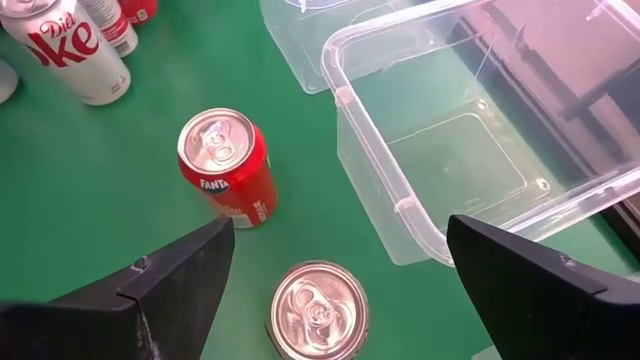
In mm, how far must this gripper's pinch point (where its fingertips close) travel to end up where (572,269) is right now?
59

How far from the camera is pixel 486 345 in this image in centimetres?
29.3

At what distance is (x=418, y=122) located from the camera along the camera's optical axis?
1.268 ft

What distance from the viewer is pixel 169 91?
15.47 inches

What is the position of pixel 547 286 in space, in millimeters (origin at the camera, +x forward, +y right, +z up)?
(68, 48, -22)

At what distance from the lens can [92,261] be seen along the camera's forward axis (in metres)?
0.31

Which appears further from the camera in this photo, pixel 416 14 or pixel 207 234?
pixel 416 14

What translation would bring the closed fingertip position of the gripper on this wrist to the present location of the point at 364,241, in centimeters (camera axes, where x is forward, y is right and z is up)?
(21.9, 3.4, -4.3)

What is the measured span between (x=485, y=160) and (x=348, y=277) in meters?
0.26

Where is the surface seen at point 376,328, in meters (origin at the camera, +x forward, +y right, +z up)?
(0.297, 0.052, -0.136)

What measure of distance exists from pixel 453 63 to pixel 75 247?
0.48 meters

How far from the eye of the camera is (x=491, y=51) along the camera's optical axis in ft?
1.33

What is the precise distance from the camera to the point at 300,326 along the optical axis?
185mm

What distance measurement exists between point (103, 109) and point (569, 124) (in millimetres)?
526

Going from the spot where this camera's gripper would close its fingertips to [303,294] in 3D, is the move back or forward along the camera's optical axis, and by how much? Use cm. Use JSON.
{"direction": "forward", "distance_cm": 8.3}

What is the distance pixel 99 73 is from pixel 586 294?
0.43m

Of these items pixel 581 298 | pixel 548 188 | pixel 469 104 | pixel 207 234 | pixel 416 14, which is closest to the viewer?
pixel 581 298

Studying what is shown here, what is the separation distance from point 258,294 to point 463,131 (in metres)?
0.29

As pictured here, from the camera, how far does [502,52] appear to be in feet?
1.28

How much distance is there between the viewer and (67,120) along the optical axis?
373 mm

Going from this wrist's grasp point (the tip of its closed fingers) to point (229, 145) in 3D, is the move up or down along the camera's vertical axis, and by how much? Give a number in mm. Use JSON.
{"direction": "up", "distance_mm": 43}

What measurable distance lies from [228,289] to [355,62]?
0.23 meters

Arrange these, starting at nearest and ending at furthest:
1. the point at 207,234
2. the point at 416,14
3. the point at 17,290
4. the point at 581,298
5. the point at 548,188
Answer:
the point at 581,298, the point at 207,234, the point at 416,14, the point at 17,290, the point at 548,188

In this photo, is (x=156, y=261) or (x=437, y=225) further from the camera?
(x=437, y=225)

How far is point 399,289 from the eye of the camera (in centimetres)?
31.1

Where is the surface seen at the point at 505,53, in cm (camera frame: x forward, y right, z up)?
(38.5, 22.2, 15.2)

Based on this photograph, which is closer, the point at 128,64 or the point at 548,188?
the point at 548,188
